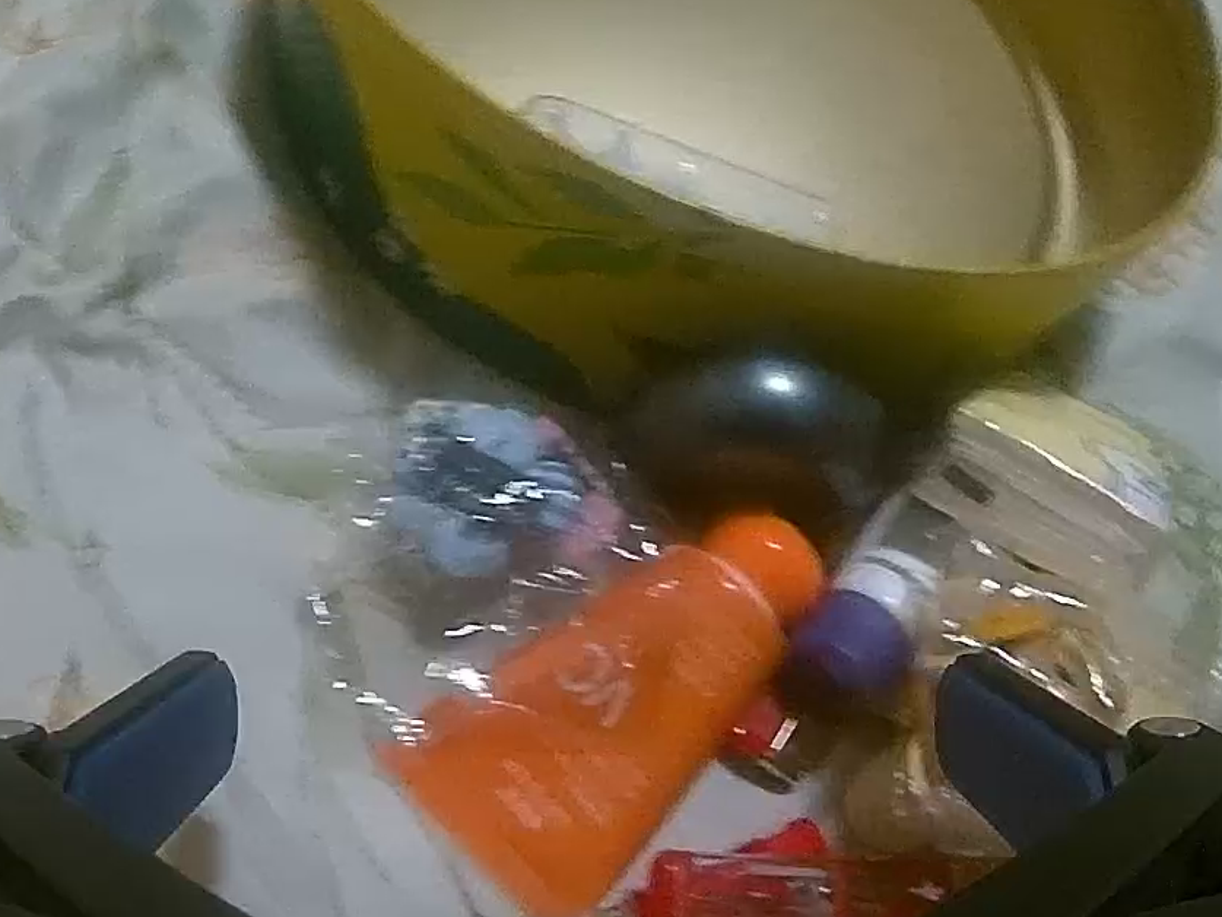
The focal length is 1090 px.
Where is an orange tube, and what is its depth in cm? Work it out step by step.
Location: (546, 780)
Edge pixels: (463, 852), (790, 526)
Apparent span = √((790 − 463)² + (852 − 526)²) = 462 px
Real span ≈ 9.6 cm
Distance = focal length × real span ÷ apparent span = 1090 × 9.6 ÷ 462 = 22.6 cm
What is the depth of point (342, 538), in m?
0.23
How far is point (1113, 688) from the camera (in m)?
0.19
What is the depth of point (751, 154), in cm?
31.5
